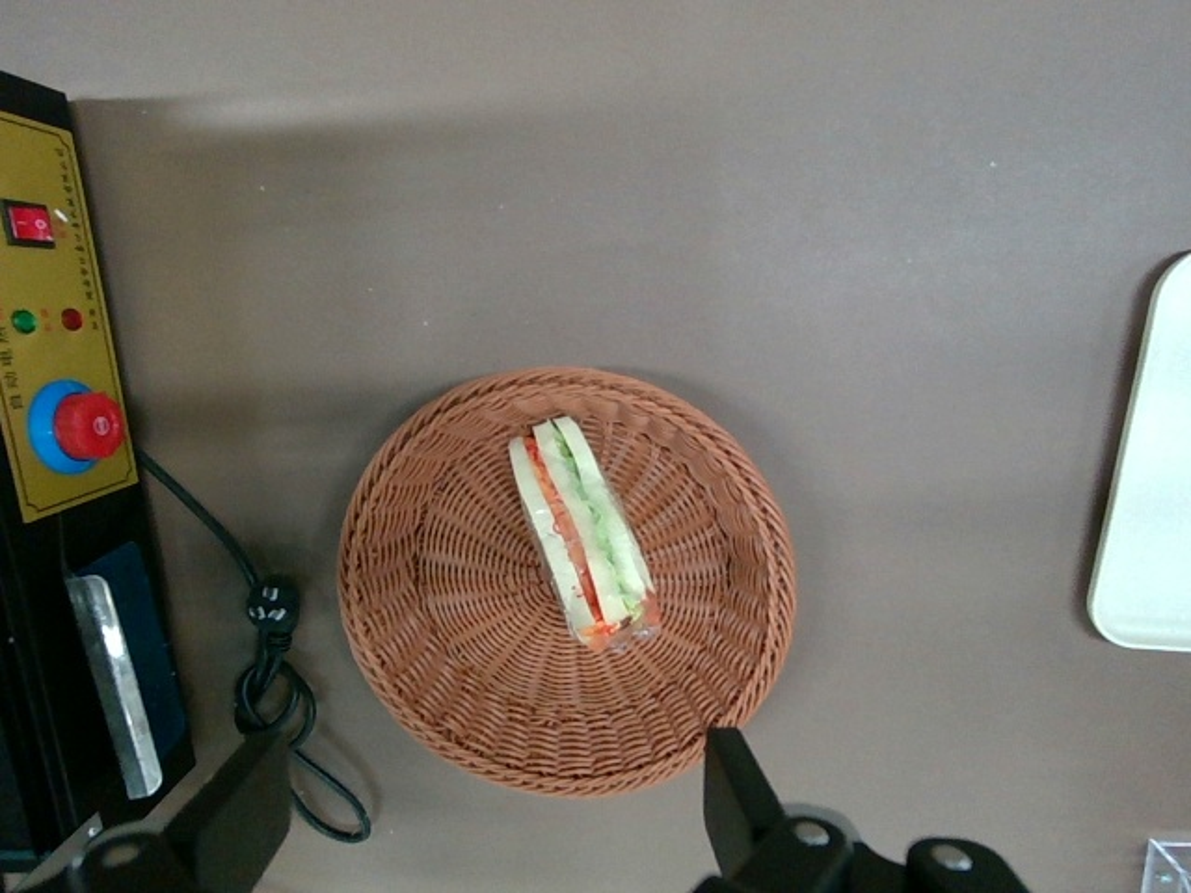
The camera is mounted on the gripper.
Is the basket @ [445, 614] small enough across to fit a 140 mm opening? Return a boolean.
false
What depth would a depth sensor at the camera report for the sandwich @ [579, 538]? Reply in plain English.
406 mm, roughly.
